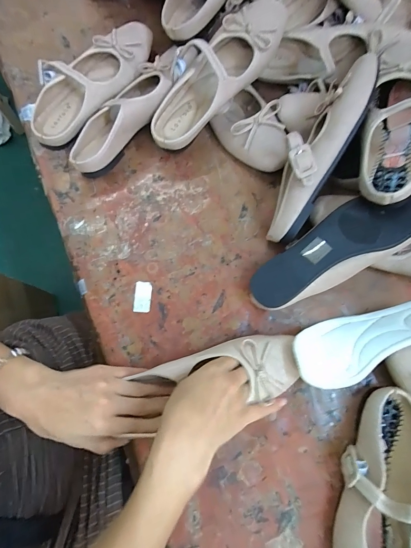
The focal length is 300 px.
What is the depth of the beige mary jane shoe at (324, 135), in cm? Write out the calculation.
Opposite edges: (371, 52), (267, 238)
True span across the line of sight: about 27.1 cm
Span in pixels = sqrt((371 - 267)^2 + (238 - 52)^2) = 213 px
Distance = focal length * true span / span in pixels = 300 * 27.1 / 213 = 38.2 cm
